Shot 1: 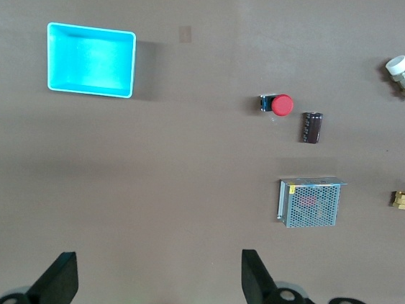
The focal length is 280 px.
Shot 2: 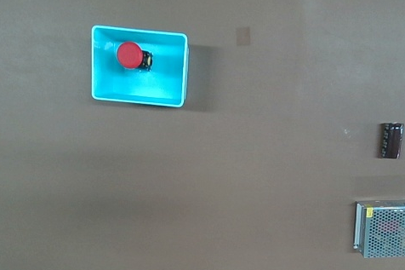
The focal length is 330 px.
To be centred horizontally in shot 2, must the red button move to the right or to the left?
right

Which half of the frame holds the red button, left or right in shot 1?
right

